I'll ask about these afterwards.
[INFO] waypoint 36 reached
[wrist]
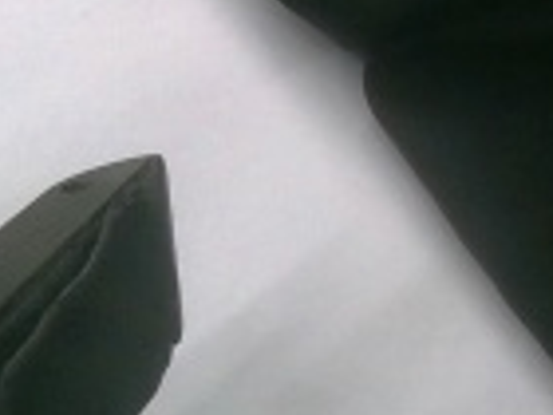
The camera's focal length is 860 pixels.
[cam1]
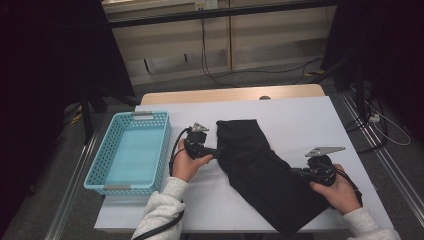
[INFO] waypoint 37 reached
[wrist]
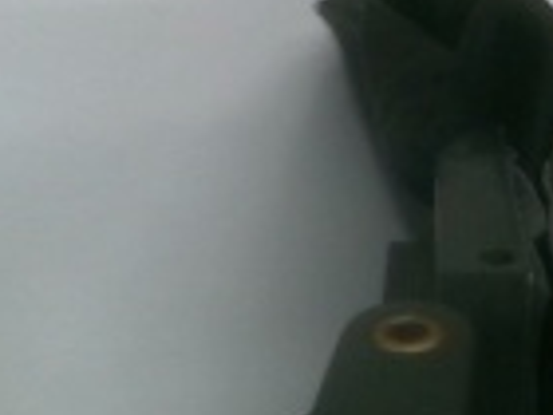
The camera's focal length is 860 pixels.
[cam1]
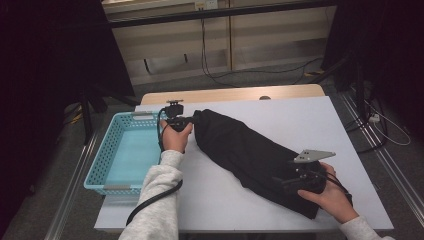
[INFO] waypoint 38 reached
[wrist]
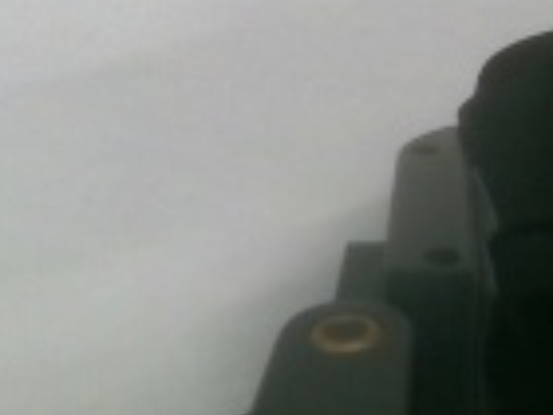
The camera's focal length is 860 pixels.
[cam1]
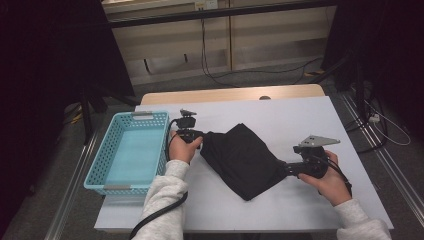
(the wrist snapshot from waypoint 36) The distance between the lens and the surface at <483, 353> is 12.7 cm.
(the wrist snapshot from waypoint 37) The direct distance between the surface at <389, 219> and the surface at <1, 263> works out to 7.6 cm.
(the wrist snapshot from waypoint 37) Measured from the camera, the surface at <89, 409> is 16.0 cm away.
